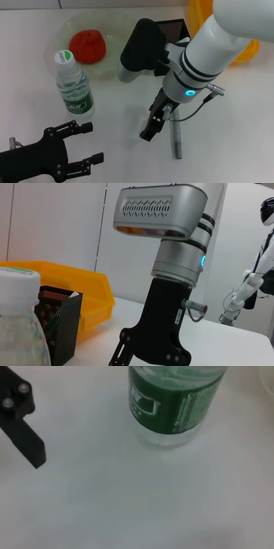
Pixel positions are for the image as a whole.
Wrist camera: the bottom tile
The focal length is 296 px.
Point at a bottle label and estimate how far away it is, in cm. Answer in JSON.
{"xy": [176, 400], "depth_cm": 16.9}
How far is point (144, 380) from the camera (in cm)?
16.7
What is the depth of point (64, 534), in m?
0.220
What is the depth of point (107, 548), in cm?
21.6
